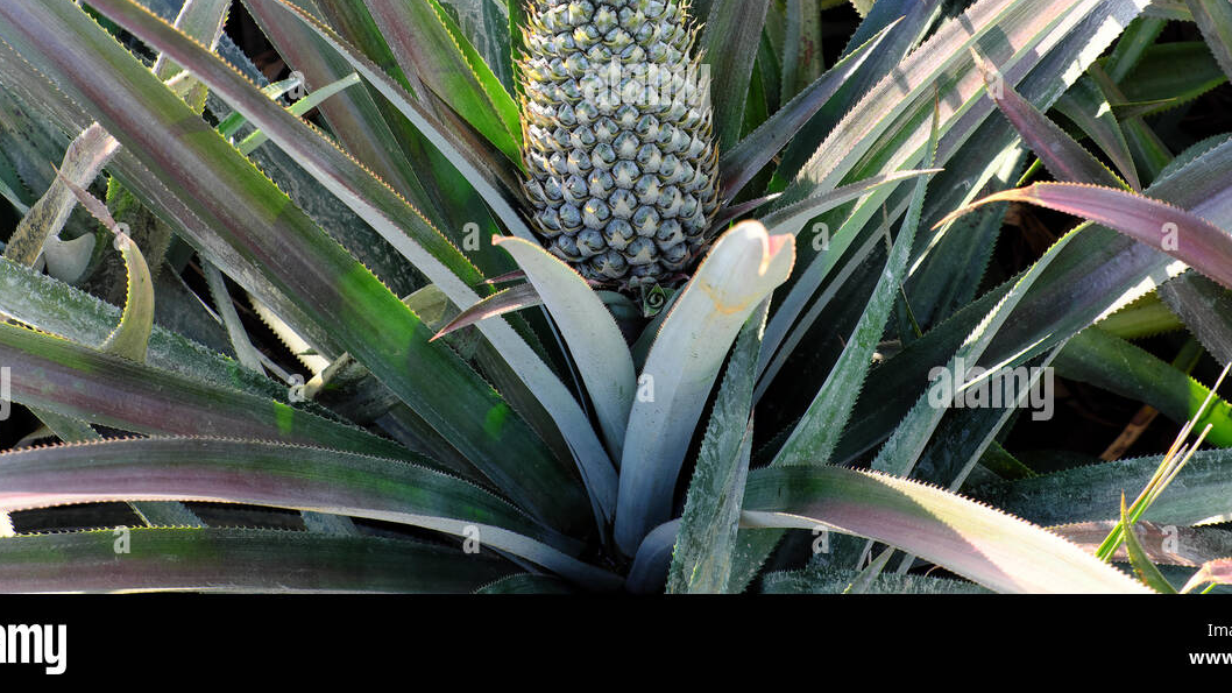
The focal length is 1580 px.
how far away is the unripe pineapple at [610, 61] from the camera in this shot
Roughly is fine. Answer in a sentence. The camera is 84 centimetres from the unripe pineapple at [610, 61].
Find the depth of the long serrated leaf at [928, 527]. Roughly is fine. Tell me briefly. About 74 centimetres.
